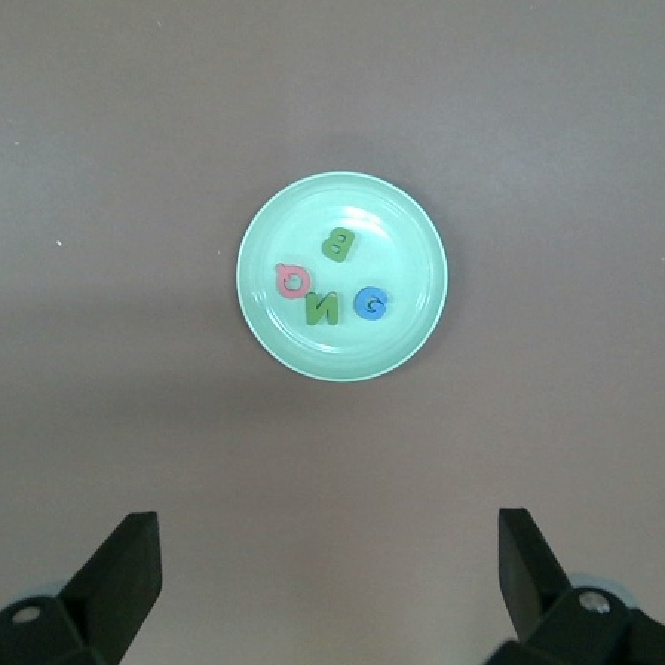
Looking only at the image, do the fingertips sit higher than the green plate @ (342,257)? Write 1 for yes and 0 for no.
0
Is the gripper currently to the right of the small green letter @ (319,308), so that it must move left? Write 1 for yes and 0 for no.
1
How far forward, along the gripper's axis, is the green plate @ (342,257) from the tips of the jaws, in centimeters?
40.2
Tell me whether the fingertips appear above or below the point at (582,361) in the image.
below
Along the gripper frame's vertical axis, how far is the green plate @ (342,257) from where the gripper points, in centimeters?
6.5 up
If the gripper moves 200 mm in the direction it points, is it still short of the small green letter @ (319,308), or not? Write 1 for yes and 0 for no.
1
